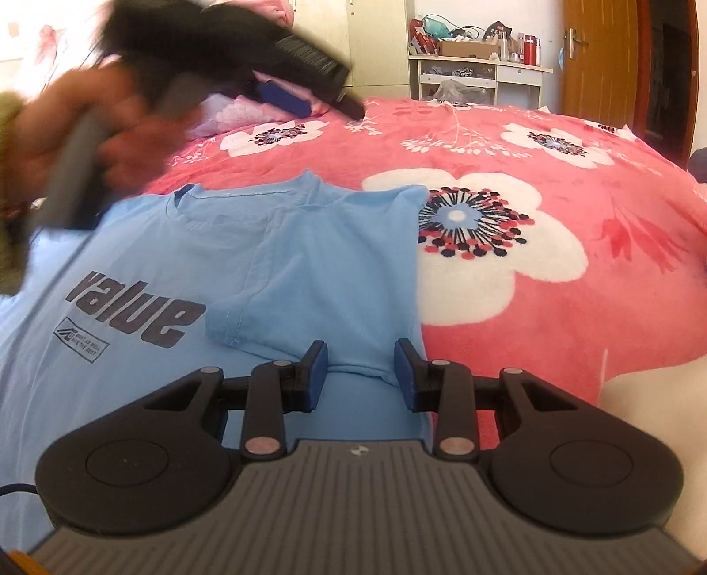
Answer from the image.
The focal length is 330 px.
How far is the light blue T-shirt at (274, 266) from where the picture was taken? around 8.6 in
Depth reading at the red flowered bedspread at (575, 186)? around 12.7 in
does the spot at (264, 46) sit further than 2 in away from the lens yes
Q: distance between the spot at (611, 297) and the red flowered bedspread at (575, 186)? around 8.2 in
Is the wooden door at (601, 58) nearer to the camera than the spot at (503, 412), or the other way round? the spot at (503, 412)
